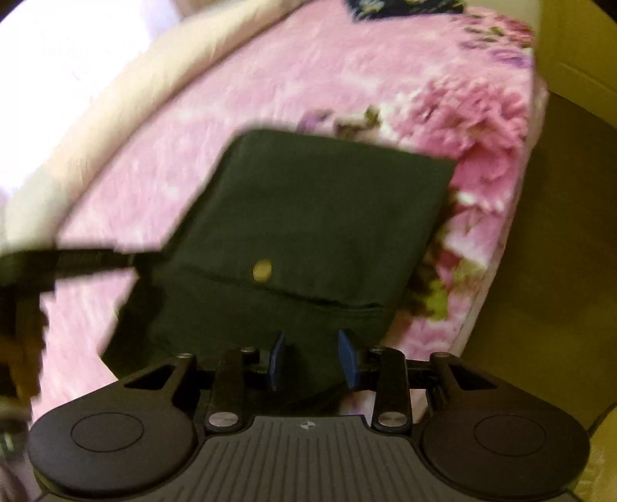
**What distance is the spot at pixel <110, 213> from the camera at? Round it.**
0.41 m.

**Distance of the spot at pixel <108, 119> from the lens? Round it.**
0.52 m.

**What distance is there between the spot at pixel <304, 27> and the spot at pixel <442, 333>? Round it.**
0.84 m.

